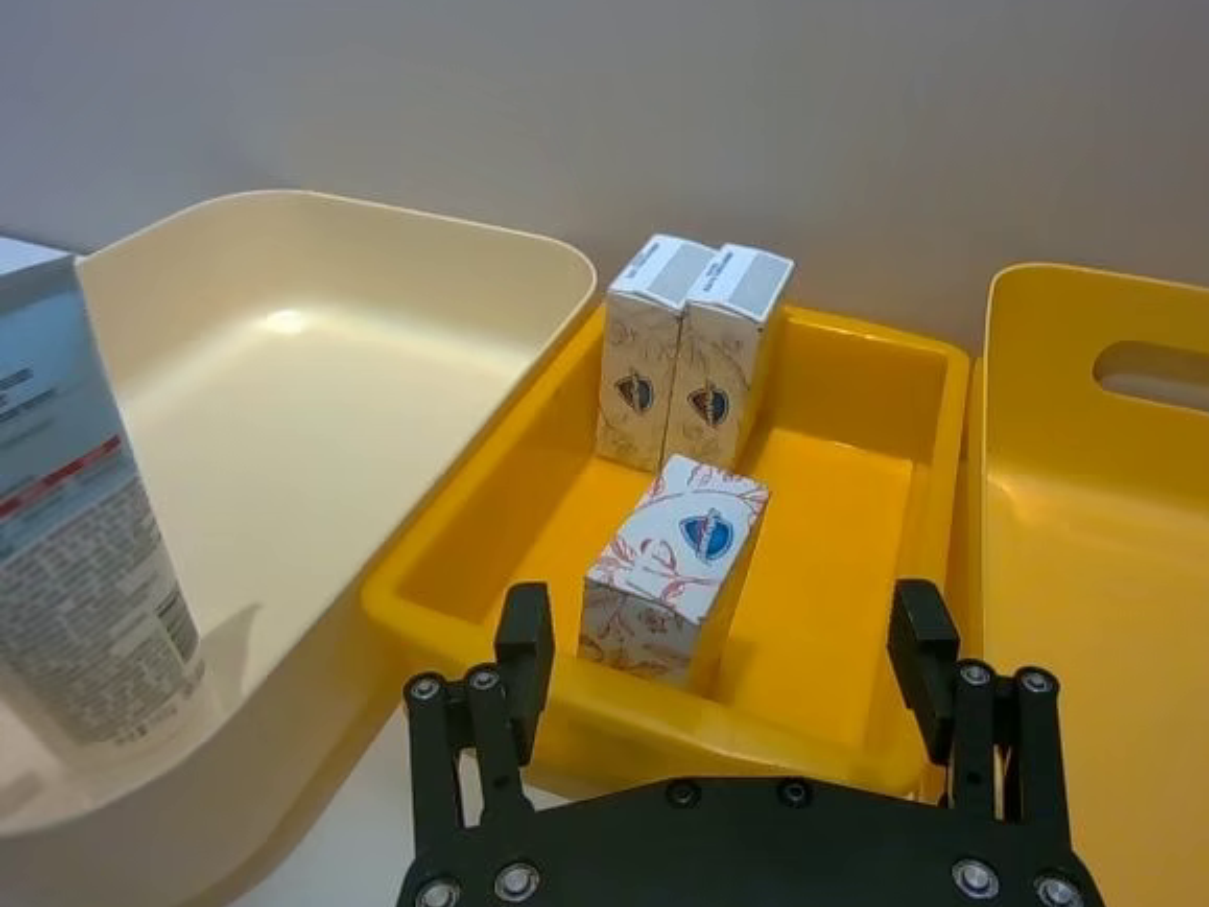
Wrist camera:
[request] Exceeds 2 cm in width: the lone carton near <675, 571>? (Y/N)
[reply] Y
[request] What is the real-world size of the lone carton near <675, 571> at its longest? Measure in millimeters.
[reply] 69 mm
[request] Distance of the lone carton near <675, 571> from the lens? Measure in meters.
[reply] 0.230 m
